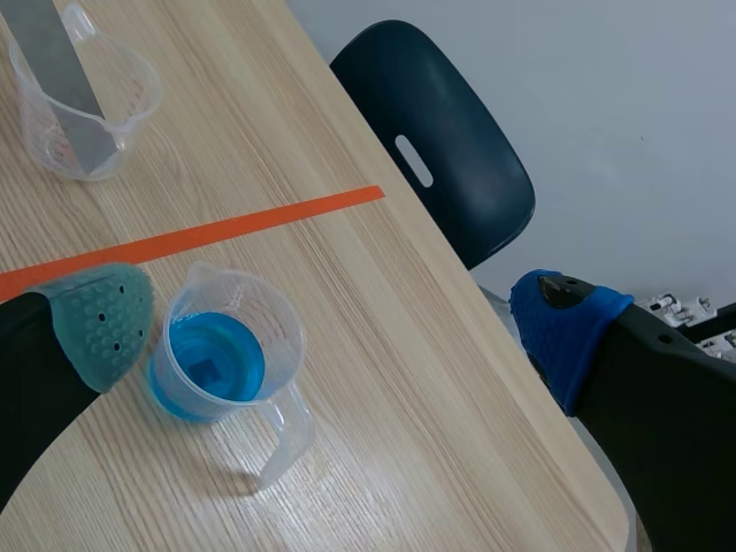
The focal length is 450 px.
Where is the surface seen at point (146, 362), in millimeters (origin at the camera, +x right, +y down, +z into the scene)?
(-168, 65, 328)

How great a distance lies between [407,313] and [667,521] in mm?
445

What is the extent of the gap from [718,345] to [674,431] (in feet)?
6.42

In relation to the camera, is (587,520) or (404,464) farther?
(587,520)

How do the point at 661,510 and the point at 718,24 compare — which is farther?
the point at 718,24

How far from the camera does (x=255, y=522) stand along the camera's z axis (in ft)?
1.05

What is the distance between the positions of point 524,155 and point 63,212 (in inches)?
48.88

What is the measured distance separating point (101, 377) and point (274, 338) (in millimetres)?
249

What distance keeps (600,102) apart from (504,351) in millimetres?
922

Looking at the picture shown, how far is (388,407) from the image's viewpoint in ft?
1.44

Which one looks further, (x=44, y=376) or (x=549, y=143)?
(x=549, y=143)

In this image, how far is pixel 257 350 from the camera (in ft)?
1.15

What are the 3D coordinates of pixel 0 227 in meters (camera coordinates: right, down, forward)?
(-0.265, -0.033, 0.314)

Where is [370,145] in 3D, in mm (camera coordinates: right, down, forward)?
(-6, -181, 634)

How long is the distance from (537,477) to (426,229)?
1.099ft

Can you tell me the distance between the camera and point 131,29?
0.47 meters

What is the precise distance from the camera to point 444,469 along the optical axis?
0.44 meters

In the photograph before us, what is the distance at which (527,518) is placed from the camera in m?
0.48

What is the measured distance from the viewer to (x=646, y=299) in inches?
67.01

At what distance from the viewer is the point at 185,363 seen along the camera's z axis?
330 mm

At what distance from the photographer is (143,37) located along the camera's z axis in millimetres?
478

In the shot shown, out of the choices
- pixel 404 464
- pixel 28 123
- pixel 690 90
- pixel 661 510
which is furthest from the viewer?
pixel 690 90

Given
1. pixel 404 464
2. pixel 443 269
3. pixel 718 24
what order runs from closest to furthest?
pixel 404 464 → pixel 443 269 → pixel 718 24
